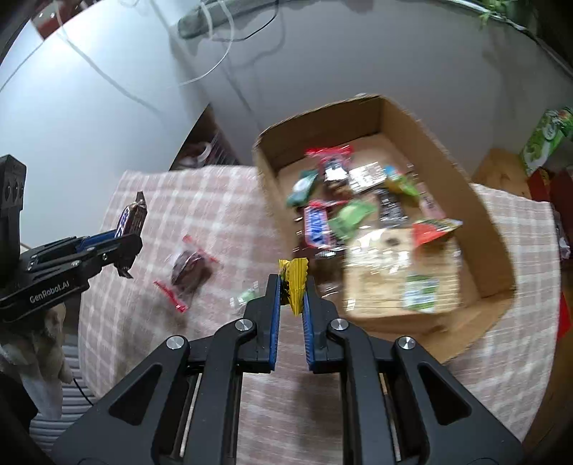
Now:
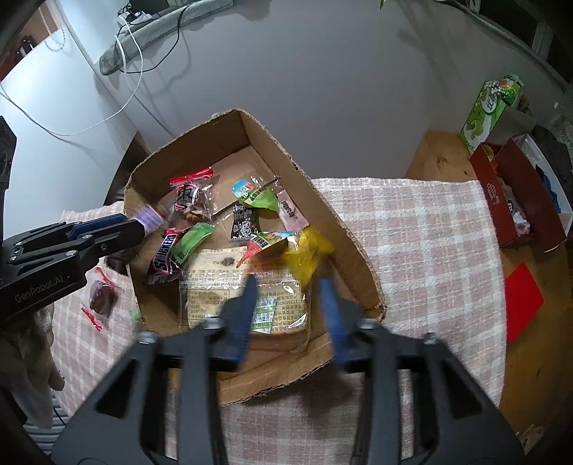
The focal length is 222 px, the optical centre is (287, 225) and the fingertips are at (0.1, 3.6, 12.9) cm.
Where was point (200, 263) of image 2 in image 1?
[365, 240]
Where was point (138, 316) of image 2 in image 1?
[256, 296]
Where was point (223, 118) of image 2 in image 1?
[369, 100]
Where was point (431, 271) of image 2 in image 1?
[520, 271]
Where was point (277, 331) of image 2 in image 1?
[439, 310]
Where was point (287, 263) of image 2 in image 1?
[447, 248]
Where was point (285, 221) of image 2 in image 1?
[427, 211]
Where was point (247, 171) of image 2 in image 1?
[384, 157]
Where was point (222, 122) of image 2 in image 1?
[366, 104]
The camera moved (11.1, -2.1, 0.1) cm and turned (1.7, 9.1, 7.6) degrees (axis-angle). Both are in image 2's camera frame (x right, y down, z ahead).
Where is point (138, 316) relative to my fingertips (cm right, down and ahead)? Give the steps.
Match in image 1: (256, 296)
Lens distortion: too large to triangulate
Depth ≈ 20.3 cm
Right of the camera ≈ -17.8 cm
Down from the camera ≈ 10.8 cm
Offset = (right, down, depth) - fingertips = (-17.8, 10.8, 20.3) - (0.1, 3.6, 12.9) = (-17.9, 7.2, 7.4) cm
Between the fingers? no
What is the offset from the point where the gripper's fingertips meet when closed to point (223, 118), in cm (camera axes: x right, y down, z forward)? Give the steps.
Match in image 1: (369, 100)
Lens distortion: too large to triangulate
Depth ≈ 22.4 cm
Right of the camera ≈ -7.3 cm
Down from the camera ≈ -12.3 cm
Offset = (right, down, depth) - fingertips = (-7.3, -12.3, 22.4) - (0.1, 3.6, 12.9) = (-7.4, -15.9, 9.5) cm
Between the fingers? no
